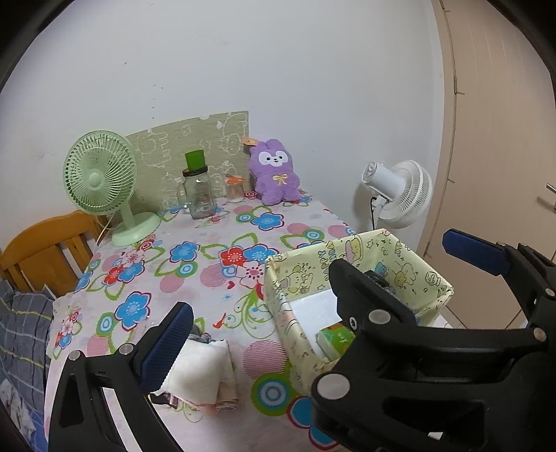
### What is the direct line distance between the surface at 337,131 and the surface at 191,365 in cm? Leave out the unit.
81.9

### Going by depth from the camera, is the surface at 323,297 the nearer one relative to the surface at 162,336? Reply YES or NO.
NO.

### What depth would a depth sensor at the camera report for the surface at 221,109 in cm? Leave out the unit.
55.3

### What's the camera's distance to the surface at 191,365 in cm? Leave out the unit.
18.9

